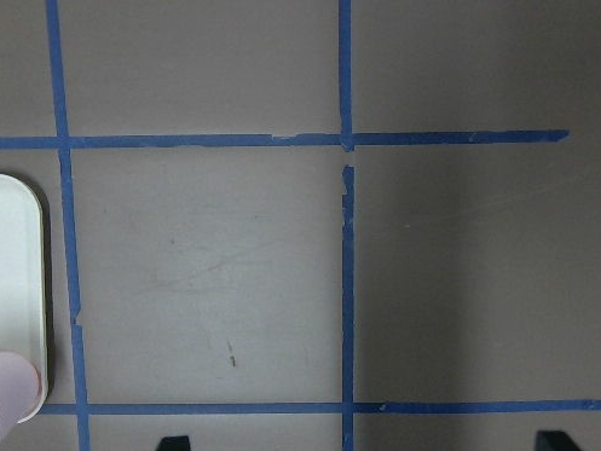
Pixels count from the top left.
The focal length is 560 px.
Q: What depth would a depth sensor at the camera report for pixel column 383, row 27 (millimetres)? Leave out the unit.
A: 461
Q: what is distance of pixel column 579, row 399 to the camera
(Unit: millimetres) Leave out the unit.
A: 492
Q: Depth estimate for pixel column 422, row 335, please. (Unit: millimetres) Leave out the unit.
A: 490
